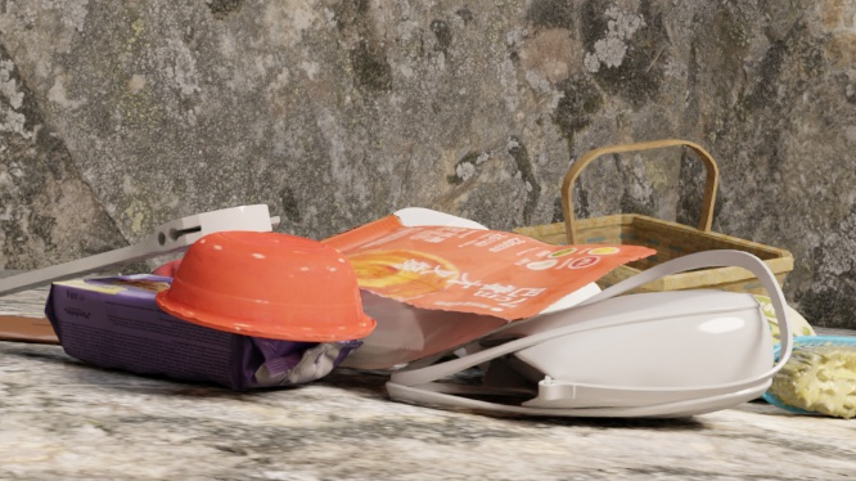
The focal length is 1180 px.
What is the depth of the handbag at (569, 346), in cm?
72.6
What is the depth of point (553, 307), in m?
0.863
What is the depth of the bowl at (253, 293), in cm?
69.1
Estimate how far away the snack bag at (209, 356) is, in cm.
77.6
